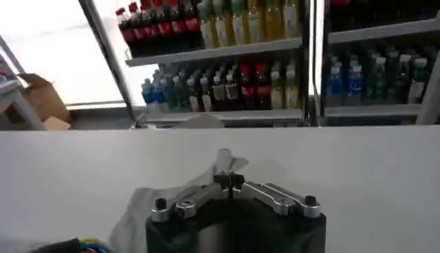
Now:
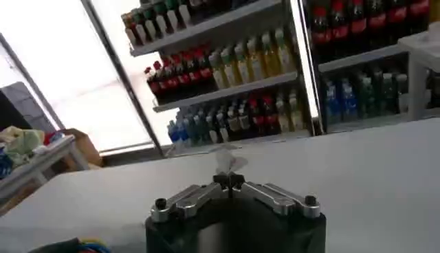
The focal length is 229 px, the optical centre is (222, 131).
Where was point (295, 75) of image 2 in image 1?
[299, 43]
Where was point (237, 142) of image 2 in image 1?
[220, 113]
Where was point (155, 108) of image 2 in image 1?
[127, 62]
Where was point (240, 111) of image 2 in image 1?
[229, 77]
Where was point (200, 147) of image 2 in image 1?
[177, 114]
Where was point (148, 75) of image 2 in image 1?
[121, 19]
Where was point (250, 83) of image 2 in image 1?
[244, 45]
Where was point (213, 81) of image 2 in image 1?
[200, 36]
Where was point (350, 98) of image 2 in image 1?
[357, 79]
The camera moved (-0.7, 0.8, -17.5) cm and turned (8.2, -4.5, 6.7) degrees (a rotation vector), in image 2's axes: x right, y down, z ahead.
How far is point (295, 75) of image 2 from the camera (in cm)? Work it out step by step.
In image 1: (299, 43)
Lens distortion: small
Without the rotation = (299, 43) rotated by (-8.2, 4.5, -6.7) degrees = (307, 68)
Shift in x = 307 - 295 = 12 px
Pixels from centre = 307 - 222 = 85 px
Depth = (focal length · move right - pixels from centre · move ahead) / shift = (229 · (-0.7) - 85 · (-17.5)) / 12 = (-160.3 - (-1487.5)) / 12 = 1327.2 / 12 = 110.6 cm
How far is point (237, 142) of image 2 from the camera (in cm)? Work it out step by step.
In image 1: (220, 113)
Lens distortion: small
Without the rotation = (220, 113) rotated by (-8.2, 4.5, -6.7) degrees = (238, 145)
Shift in y = 145 - 142 = 3 px, too small to triangulate
Estimated depth ≈ 134.1 cm
